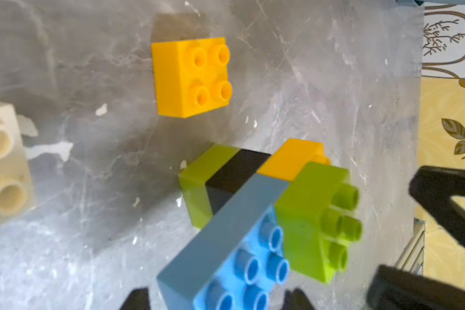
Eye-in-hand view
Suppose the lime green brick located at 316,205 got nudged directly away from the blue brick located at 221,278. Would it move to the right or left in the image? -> Right.
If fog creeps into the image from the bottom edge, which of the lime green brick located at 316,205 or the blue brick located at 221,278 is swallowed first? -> The blue brick.
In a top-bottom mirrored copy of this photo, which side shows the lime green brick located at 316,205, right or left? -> Right.
